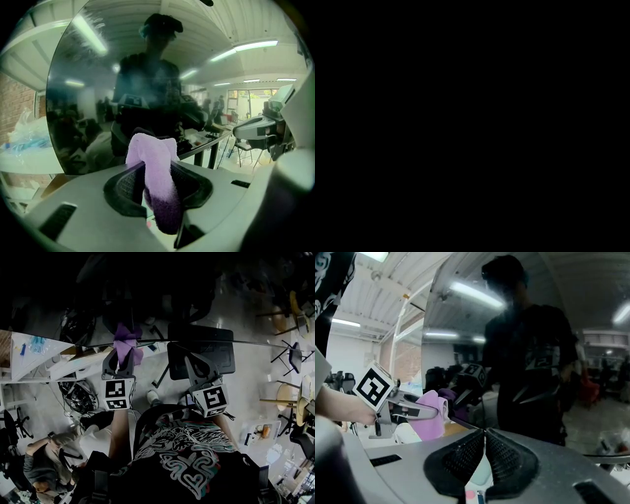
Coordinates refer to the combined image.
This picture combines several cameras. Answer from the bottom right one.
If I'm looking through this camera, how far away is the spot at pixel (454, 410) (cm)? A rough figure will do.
24 cm

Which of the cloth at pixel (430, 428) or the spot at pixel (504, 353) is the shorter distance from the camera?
The spot at pixel (504, 353)

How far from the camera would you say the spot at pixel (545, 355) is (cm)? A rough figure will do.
10 cm

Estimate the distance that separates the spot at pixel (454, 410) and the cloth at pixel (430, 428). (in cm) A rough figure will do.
8 cm

